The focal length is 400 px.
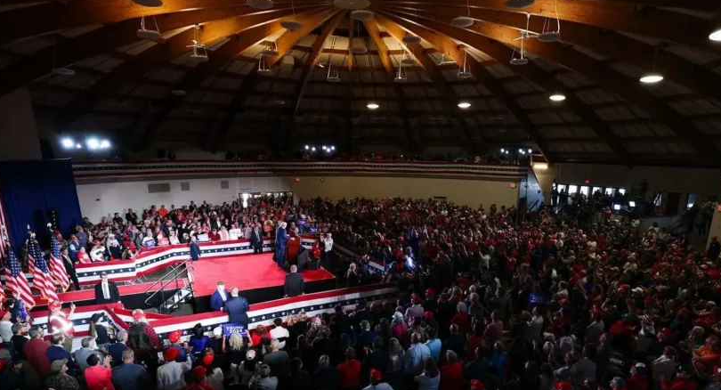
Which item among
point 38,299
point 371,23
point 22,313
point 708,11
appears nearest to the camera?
point 708,11

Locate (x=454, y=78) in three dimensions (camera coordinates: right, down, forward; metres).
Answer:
(5.12, -6.25, 21.36)

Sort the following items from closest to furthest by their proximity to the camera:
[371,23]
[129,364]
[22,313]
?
[129,364] → [22,313] → [371,23]

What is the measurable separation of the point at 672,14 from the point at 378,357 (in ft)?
32.4

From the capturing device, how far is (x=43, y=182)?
16.3 meters

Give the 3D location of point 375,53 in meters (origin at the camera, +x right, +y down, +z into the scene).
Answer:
(0.79, -7.04, 20.13)

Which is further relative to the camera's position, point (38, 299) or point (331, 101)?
point (331, 101)

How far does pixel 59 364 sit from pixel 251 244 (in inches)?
489

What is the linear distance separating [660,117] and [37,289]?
22558 mm

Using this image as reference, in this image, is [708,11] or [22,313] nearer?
[708,11]

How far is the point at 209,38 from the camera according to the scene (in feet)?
42.5

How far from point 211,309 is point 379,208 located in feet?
38.3

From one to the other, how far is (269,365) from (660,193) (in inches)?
957

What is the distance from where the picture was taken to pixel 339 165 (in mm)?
29011

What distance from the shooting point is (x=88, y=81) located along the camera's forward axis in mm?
18106

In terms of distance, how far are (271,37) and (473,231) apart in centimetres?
1141

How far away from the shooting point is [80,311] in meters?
9.55

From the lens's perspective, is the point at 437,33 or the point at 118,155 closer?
the point at 437,33

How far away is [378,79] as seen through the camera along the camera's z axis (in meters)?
23.6

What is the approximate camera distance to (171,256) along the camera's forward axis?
16.5 meters

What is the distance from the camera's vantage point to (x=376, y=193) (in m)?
29.2

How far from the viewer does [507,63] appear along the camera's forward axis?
1421cm

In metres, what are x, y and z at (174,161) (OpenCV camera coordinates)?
(-11.17, -1.98, 24.77)
